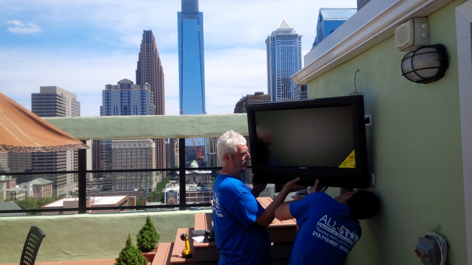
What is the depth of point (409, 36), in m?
1.492
